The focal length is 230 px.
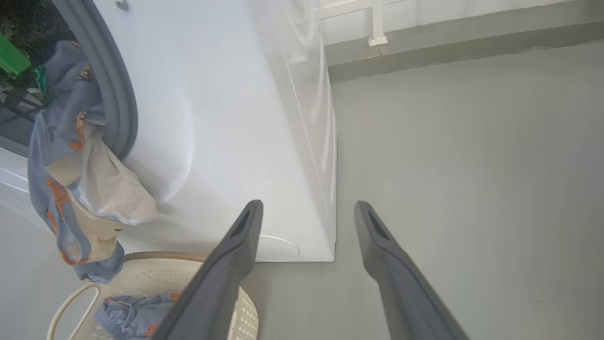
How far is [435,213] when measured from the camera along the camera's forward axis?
1.587 feet

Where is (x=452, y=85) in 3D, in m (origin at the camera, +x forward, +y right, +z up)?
(0.773, 0.514, 0.349)

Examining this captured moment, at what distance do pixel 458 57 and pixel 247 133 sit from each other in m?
0.969

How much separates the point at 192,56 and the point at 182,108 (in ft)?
0.221

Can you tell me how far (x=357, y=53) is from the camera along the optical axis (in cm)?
92.0

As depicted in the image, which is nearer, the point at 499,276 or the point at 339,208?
the point at 499,276

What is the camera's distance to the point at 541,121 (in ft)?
1.897

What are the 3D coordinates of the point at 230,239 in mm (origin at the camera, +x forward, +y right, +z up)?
(85, -25, -19)

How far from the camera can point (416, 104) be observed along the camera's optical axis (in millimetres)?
748

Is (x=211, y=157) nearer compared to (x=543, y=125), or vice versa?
(x=211, y=157)

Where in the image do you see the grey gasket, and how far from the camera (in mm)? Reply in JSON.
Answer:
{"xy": [120, 94], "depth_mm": 222}

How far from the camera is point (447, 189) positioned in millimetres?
515

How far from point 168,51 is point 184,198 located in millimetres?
188

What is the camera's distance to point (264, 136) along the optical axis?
22.2 centimetres

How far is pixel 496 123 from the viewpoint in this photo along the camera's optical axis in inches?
24.08

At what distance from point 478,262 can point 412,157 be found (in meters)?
0.291

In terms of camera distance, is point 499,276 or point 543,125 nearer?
point 499,276

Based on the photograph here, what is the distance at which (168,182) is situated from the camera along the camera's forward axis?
0.315m
